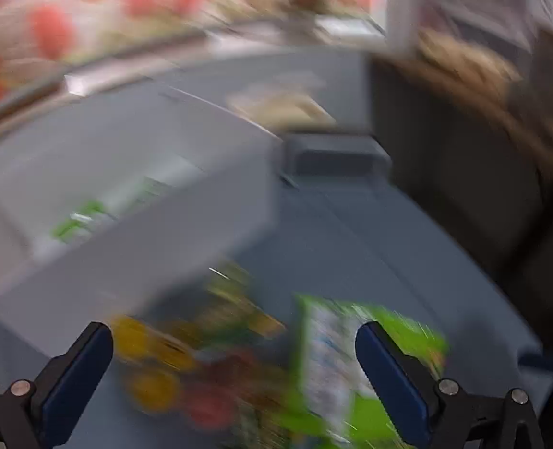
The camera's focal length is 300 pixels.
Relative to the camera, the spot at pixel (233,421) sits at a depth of 0.170 m.
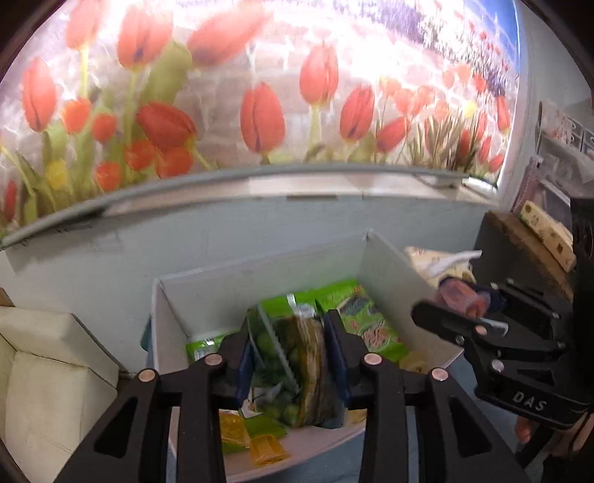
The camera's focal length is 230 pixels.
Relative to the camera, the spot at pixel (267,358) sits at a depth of 0.091 m.
